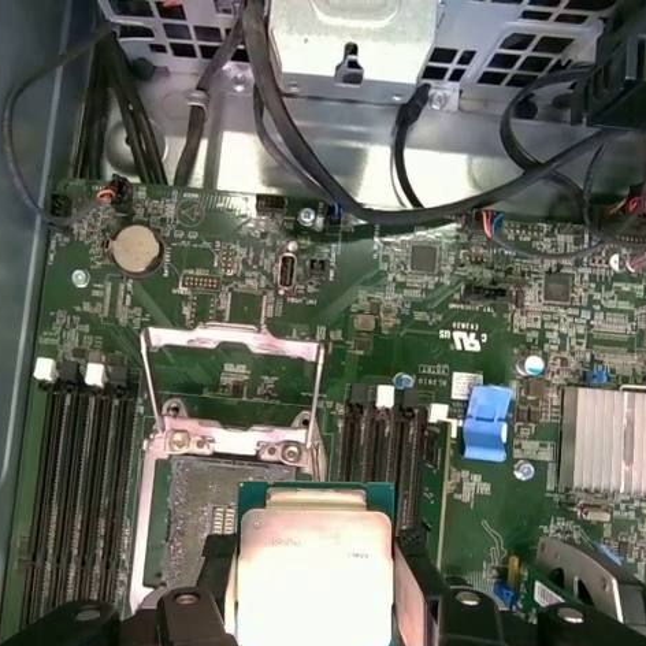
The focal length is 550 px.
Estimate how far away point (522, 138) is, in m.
0.251
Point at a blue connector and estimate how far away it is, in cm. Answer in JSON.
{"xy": [487, 418], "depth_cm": 22.5}
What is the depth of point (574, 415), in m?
0.219
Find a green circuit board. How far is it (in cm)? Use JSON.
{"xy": [259, 274], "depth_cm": 23.3}
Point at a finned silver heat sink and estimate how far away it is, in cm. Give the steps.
Location: (620, 437)
Opposite edges: (619, 493), (625, 391)
Apparent span = √((625 − 619)² + (493 − 391)²) = 102 px
Real span ≈ 4.1 cm
Distance = focal length × real span ÷ apparent span = 550 × 4.1 ÷ 102 = 22.1 cm
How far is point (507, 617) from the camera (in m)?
0.108
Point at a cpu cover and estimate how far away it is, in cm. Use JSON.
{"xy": [234, 336], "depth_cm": 22.8}
